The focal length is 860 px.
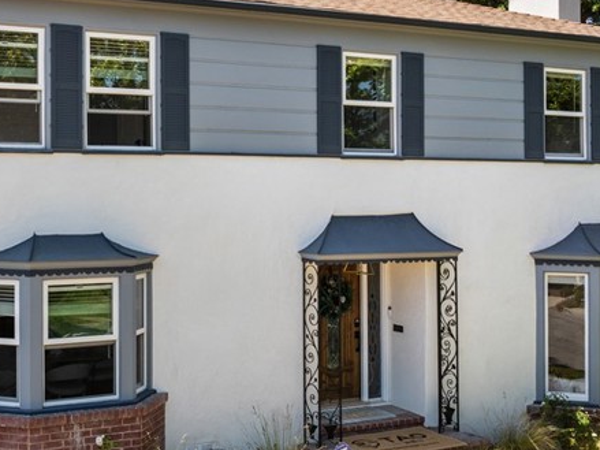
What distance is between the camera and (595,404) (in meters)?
13.4

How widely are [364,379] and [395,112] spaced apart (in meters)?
3.99

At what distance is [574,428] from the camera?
12955mm

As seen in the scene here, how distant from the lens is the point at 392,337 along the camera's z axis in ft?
43.6

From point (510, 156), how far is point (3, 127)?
7.56 m

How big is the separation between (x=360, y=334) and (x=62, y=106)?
597 centimetres

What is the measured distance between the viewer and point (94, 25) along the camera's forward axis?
981 cm

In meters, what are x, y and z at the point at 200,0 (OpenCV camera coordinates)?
(-1.20, -2.71, 10.21)

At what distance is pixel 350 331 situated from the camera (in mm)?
13210

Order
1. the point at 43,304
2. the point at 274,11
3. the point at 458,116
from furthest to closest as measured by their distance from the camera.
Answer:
the point at 458,116 → the point at 274,11 → the point at 43,304

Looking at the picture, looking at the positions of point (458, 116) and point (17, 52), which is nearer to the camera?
point (17, 52)

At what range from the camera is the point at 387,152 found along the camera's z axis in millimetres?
12292

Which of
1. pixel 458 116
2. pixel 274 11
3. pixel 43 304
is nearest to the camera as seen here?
pixel 43 304

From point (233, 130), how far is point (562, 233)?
18.9ft

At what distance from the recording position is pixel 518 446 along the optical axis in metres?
12.4

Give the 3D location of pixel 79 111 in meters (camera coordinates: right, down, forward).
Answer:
(-2.56, -1.32, 9.69)

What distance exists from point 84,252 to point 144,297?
1.08 m

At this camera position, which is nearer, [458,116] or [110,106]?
[110,106]

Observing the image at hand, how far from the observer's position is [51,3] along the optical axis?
947 centimetres

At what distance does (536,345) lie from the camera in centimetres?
1356

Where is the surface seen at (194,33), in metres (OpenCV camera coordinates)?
(-1.31, -2.39, 10.52)

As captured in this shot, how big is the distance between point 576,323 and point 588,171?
7.73ft

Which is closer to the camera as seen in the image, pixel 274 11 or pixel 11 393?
pixel 11 393
